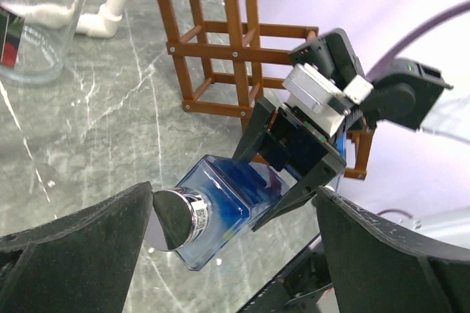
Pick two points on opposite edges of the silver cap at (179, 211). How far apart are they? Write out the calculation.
Real size ≈ 3.3 cm
Opposite edges: (171, 250), (184, 188)
Apparent size = √((184 - 171)² + (250 - 188)²) = 63 px
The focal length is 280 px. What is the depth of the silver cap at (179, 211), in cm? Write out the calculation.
Depth = focal length · real size / apparent size = 280 · 3.3 / 63 = 14.7 cm
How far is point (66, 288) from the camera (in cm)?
7.8
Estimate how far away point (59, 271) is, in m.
0.075
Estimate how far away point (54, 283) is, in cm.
7.4
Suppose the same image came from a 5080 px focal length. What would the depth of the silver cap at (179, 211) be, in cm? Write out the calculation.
Depth = focal length · real size / apparent size = 5080 · 3.3 / 63 = 266.1 cm
